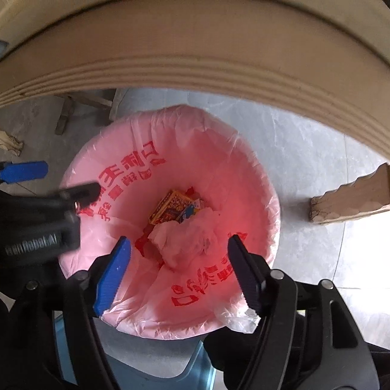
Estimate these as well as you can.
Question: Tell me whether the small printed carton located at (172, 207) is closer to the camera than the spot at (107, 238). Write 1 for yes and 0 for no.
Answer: 0

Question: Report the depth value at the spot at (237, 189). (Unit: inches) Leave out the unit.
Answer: 8.8

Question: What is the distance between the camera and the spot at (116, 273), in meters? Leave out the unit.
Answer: 0.089

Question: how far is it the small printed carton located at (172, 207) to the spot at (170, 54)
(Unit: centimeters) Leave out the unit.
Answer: 32.2

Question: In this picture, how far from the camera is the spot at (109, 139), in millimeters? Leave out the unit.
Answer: 205

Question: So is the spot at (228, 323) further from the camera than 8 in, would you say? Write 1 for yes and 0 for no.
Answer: 0

